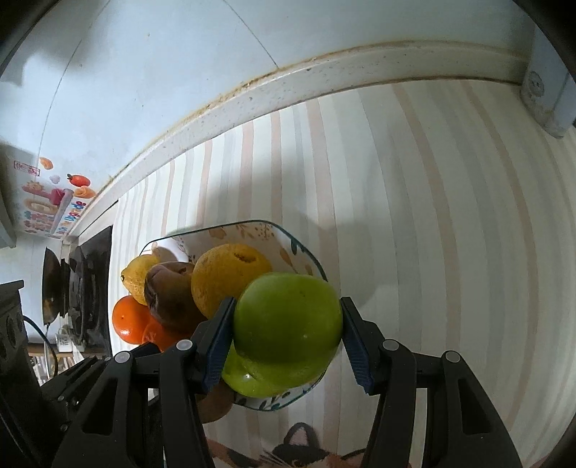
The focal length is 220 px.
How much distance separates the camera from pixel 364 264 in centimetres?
15.9

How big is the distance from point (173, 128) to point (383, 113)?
258 millimetres

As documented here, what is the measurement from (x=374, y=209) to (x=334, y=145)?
0.072m

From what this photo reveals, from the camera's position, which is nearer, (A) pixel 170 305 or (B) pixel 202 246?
(A) pixel 170 305

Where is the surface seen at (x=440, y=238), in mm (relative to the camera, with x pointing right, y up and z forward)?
(114, 5, 137)

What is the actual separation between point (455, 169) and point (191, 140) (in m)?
0.310

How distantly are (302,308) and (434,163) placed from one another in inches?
6.22

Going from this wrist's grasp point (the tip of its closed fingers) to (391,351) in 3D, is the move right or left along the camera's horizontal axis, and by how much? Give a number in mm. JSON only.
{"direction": "right", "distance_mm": 39}

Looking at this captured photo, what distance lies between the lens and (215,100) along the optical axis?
0.213m

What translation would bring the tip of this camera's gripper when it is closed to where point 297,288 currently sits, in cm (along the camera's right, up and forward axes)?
(0.4, 1.8, -3.5)

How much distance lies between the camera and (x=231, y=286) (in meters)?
0.132

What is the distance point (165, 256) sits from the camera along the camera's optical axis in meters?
0.239

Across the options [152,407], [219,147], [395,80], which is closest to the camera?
[152,407]

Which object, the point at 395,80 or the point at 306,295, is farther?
the point at 395,80

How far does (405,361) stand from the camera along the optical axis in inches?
2.57

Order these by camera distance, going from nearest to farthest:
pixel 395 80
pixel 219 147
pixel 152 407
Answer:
1. pixel 152 407
2. pixel 395 80
3. pixel 219 147

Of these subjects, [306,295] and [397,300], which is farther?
[397,300]

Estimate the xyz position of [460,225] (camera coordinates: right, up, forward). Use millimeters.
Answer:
(132, 14, 130)

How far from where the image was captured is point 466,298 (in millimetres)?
120

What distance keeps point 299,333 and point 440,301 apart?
11.5 centimetres

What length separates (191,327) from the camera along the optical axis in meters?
0.164

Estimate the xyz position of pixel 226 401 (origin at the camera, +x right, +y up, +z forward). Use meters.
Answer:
(-0.044, -0.115, 0.129)

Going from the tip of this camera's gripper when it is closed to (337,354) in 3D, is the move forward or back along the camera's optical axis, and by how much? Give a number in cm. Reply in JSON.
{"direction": "forward", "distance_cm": 2.5}

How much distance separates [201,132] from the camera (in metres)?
0.251

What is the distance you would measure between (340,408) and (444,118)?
271 mm

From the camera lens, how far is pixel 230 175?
9.20 inches

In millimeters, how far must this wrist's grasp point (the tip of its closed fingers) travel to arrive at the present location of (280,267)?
51
